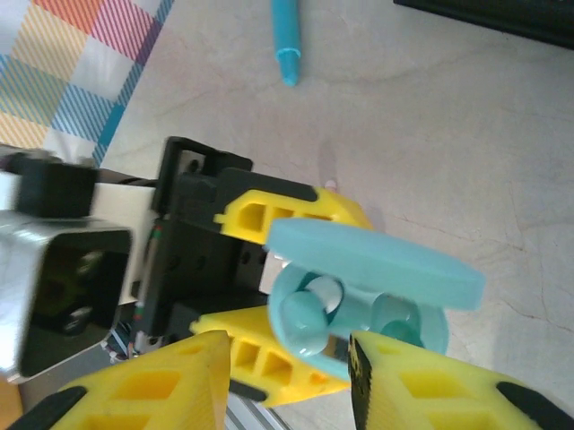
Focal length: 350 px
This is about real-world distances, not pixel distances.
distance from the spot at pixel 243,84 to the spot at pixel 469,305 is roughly 45.3cm
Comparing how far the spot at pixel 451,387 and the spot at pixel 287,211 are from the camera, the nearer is the spot at pixel 451,387.
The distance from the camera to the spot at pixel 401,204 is 34.7cm.
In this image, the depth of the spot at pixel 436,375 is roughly 6.9cm.
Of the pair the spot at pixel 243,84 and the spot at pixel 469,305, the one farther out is the spot at pixel 243,84.
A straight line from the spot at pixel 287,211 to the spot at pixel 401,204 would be 25.5cm long.
